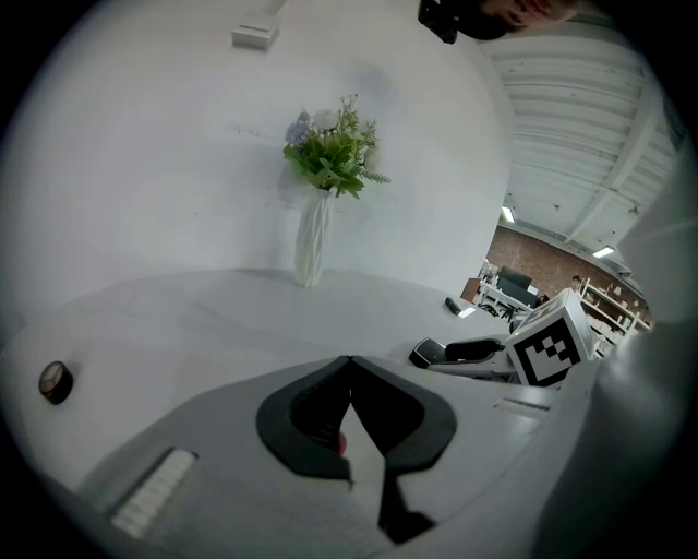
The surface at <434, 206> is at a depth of 25 inches.
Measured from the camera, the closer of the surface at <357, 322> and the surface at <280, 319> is the surface at <280, 319>.
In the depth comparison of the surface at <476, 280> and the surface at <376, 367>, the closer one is the surface at <376, 367>.
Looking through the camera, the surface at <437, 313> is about 16 inches away.
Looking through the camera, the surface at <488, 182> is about 32 inches away.
